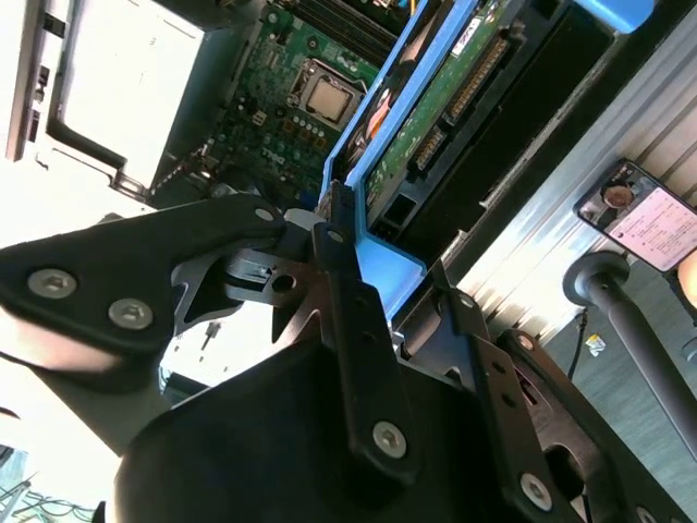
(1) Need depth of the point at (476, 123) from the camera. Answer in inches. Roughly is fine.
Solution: Roughly 5 inches from the viewpoint.
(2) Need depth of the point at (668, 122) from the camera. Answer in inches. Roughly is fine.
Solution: Roughly 18 inches from the viewpoint.
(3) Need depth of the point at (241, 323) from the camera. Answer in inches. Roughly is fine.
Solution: Roughly 24 inches from the viewpoint.
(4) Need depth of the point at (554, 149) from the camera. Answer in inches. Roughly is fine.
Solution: Roughly 12 inches from the viewpoint.
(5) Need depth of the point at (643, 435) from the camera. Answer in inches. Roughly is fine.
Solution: Roughly 73 inches from the viewpoint.
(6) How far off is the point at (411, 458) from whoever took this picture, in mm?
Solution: Around 63 millimetres.
